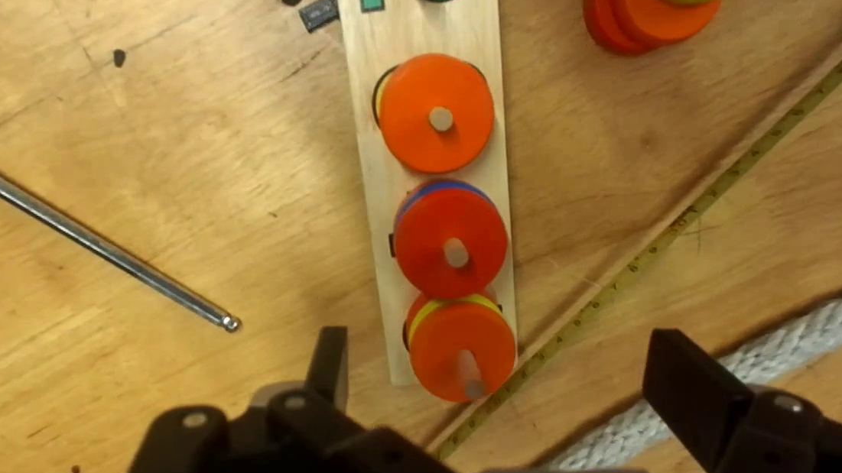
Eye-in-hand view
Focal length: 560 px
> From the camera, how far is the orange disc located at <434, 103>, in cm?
17.7 centimetres
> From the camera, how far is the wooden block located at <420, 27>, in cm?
18.9 centimetres
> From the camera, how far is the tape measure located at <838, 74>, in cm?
20.2 centimetres
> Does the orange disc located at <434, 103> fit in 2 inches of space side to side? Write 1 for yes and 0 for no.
1
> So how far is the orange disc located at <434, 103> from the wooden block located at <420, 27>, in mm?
32 millimetres
